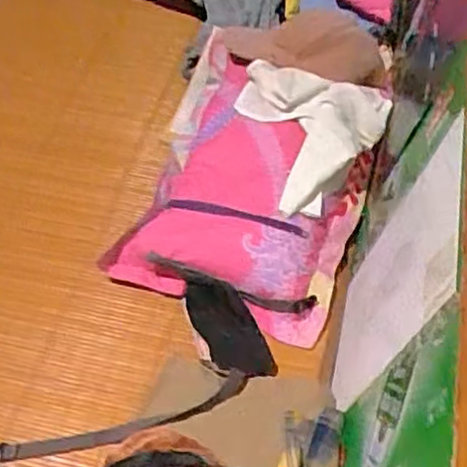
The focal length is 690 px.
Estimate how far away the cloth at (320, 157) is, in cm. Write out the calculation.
Endpoints: (236, 99), (382, 136)
Real size ≈ 24.0 cm
Size in the image = √((382 − 236)² + (136 − 99)²) = 151 px
Distance from the camera = focal length × real size / size in the image = 690 × 24.0 / 151 = 109.7 cm
